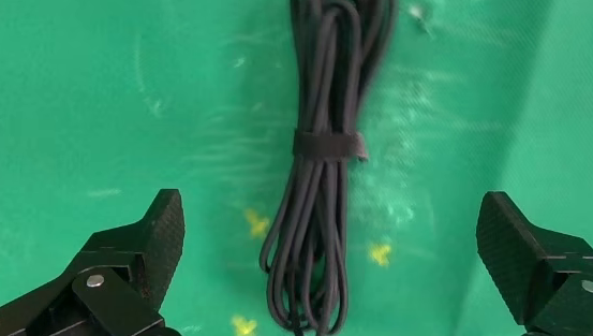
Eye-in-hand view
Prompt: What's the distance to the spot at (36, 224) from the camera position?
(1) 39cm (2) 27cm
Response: (2)

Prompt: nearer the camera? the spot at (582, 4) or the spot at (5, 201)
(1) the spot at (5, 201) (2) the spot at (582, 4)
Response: (2)

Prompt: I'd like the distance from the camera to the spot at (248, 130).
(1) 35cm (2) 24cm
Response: (2)

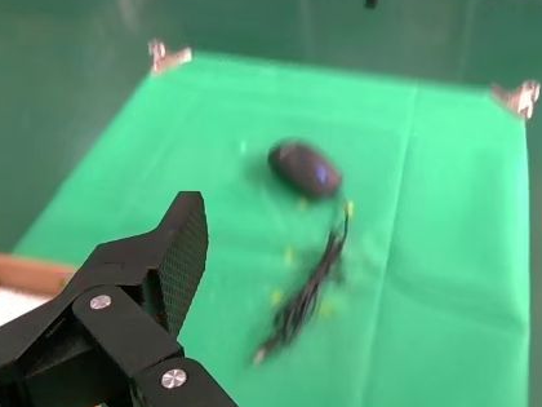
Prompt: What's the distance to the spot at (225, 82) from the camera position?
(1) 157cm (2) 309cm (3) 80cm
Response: (3)

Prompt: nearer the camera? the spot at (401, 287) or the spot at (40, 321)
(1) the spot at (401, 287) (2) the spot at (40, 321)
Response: (2)

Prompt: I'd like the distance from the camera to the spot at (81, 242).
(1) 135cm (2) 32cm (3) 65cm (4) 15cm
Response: (3)

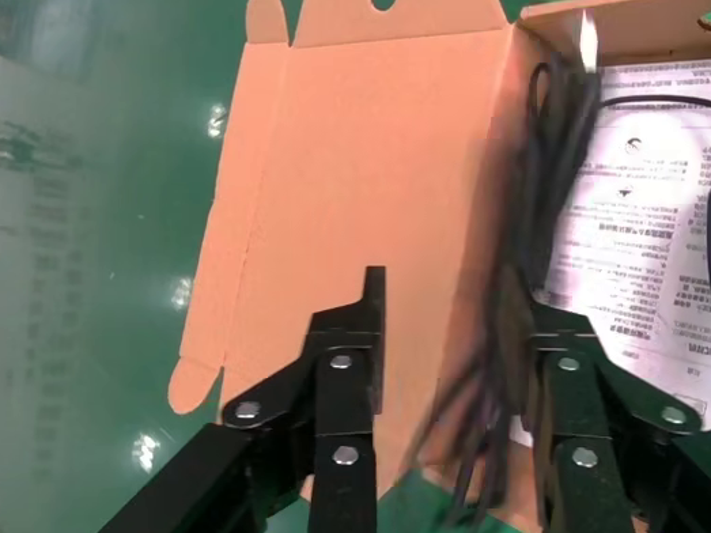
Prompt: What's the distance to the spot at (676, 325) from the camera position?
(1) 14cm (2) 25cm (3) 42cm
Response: (2)

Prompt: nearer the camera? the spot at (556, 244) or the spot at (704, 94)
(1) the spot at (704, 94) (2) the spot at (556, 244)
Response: (1)

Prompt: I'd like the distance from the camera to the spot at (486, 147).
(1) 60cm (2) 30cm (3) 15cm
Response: (2)

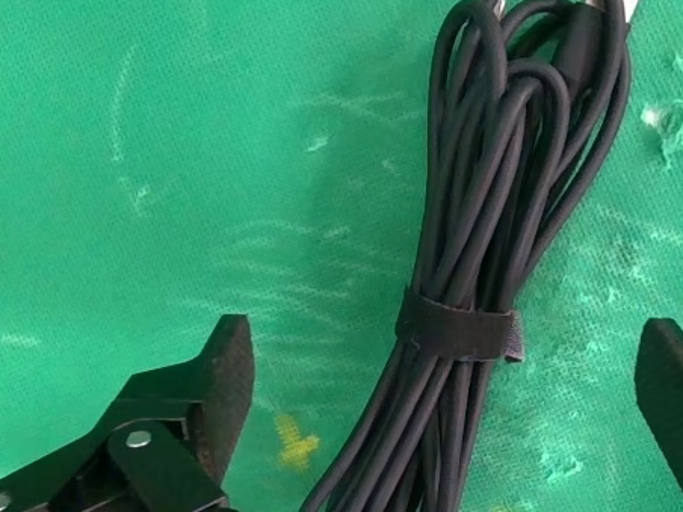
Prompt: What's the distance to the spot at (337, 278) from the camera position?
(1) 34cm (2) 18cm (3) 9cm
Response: (2)

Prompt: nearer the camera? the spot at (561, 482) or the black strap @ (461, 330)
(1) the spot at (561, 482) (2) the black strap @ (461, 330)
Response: (2)

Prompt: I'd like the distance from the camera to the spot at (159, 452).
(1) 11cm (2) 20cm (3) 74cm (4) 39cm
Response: (1)

